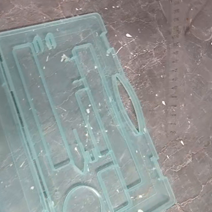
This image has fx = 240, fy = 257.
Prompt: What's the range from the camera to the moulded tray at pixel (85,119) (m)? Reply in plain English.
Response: Around 0.307 m.

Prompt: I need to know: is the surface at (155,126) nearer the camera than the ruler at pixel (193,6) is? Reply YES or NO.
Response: YES.

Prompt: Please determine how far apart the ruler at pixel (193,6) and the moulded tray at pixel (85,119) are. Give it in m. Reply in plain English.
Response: ~0.284 m

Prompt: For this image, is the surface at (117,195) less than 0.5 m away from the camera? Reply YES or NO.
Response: YES.

